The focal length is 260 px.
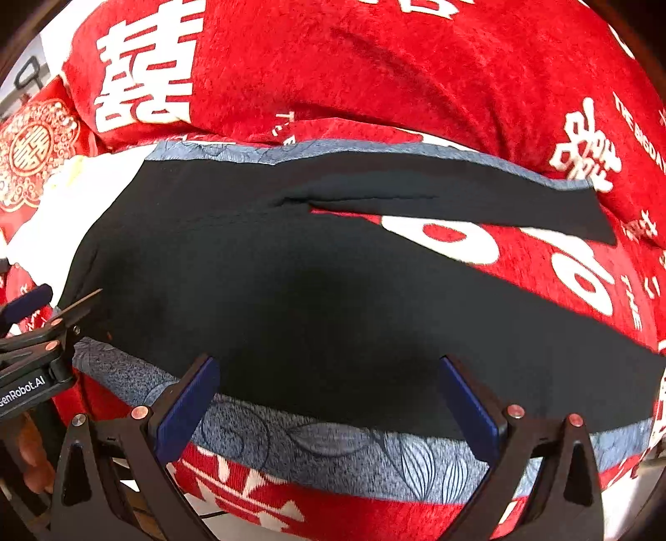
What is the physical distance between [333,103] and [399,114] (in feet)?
0.332

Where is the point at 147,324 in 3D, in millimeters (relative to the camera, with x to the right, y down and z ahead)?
(-146, 33, 169)

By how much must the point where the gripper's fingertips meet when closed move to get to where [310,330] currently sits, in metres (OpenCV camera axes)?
(-0.012, -0.007, 0.029)

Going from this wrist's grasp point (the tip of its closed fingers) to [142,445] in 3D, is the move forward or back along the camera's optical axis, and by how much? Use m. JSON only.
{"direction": "back", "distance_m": 0.083}

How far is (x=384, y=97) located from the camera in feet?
0.977

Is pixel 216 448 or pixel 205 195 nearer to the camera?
pixel 216 448

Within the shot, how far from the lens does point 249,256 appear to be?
7.37 inches

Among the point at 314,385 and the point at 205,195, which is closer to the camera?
the point at 314,385

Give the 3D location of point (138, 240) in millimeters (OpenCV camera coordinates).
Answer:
(-191, -44, 206)

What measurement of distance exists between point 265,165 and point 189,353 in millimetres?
252

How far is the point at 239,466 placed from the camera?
13.2 centimetres

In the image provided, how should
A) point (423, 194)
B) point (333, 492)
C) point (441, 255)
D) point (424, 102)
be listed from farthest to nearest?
point (424, 102) → point (423, 194) → point (441, 255) → point (333, 492)

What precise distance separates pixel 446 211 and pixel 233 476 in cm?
28.7

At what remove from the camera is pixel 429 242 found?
0.686ft

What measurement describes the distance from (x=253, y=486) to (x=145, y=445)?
0.408ft

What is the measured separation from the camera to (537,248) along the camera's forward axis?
207 mm

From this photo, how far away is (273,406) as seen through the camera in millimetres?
139

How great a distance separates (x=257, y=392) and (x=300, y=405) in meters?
0.028

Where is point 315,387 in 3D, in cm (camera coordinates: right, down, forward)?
(-0.7, 6.1, 14.2)

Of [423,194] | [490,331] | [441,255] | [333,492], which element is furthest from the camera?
[423,194]

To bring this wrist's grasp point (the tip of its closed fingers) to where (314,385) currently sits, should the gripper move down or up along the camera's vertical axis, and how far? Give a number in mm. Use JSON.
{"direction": "down", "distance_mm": 23}

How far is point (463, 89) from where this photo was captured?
24.9cm

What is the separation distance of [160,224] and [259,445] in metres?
0.218

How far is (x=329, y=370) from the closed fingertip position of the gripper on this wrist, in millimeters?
22

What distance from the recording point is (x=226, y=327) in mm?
164

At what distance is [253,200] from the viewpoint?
0.219 m

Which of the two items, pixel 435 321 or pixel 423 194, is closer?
pixel 435 321
